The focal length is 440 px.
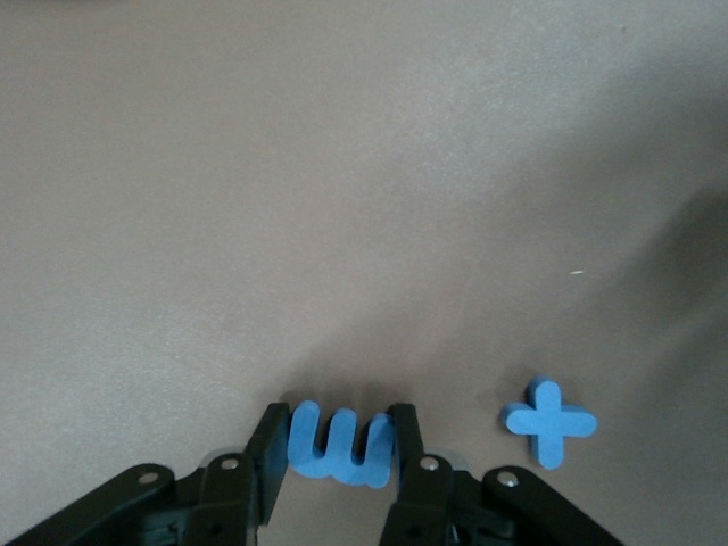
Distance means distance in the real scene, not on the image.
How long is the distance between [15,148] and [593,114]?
210 mm

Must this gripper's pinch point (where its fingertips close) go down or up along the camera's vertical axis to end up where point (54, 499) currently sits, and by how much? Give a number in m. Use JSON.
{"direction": "down", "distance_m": 0.020}

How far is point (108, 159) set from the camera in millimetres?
160

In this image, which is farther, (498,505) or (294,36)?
(294,36)

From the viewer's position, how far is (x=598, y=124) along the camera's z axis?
15.4 cm

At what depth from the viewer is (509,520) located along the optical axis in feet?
0.328

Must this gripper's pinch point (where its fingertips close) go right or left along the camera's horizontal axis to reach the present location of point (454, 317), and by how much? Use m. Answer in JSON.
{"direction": "right", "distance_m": 0.041}

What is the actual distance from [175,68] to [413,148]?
0.299 feet

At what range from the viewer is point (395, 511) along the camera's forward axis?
0.091 m

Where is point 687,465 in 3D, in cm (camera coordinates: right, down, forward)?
(11.3, 6.6, 15.4)

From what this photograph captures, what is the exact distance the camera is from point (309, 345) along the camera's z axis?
15.8 centimetres

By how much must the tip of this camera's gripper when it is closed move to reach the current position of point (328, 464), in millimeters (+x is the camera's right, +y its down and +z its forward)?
(-3, 1, -15)

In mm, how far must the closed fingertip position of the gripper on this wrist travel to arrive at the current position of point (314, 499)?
21

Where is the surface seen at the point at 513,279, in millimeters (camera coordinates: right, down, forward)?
(51, 1, 155)

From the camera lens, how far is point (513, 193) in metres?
0.155

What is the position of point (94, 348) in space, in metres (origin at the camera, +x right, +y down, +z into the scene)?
(-0.100, 0.026, 0.161)

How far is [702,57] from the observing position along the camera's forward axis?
0.500ft

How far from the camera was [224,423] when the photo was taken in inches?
6.27

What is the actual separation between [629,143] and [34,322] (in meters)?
0.224

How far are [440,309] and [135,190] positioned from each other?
0.389 ft

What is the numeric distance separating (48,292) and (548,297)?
18.2cm

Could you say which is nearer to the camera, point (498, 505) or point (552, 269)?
point (498, 505)

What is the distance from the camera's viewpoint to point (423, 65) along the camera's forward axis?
156 mm

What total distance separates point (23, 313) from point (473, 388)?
167mm
